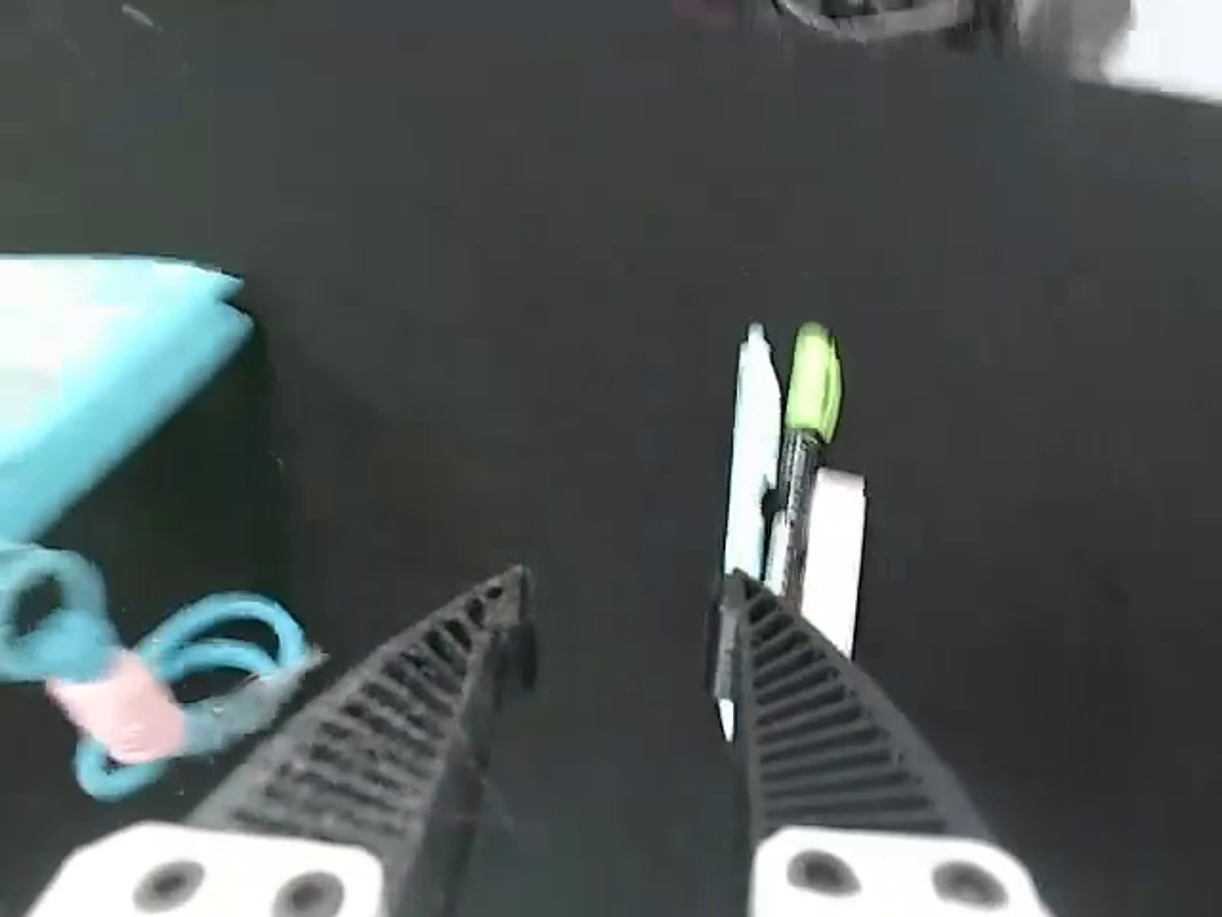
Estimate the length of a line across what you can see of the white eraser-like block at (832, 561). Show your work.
Physical size ≈ 1.7 cm
Endpoints: (806, 560), (860, 564)
Apparent size = √((860 - 806)² + (564 - 560)²) = 54 px
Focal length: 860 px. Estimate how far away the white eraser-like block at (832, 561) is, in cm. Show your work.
Distance from the camera = focal length × physical size / apparent size = 860 × 1.7 / 54 = 27.1 cm
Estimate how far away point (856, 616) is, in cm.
26.9
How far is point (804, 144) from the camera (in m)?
0.345
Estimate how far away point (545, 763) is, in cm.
25.1
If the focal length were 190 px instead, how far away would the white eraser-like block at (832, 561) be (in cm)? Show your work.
Distance from the camera = focal length × physical size / apparent size = 190 × 1.7 / 54 = 6.0 cm
